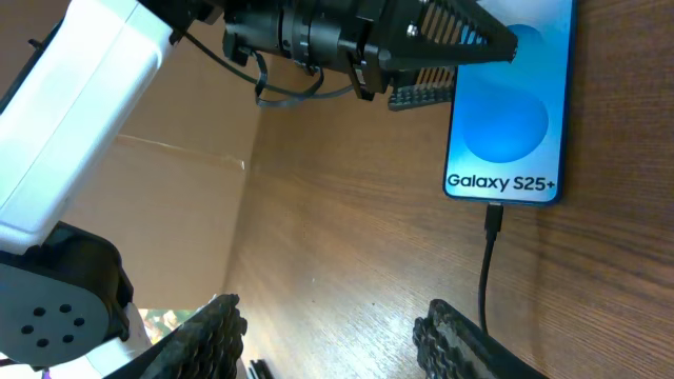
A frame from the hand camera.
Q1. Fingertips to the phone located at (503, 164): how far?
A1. Around 20.1 centimetres

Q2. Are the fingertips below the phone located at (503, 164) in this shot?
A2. Yes

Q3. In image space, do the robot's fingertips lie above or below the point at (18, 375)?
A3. Above

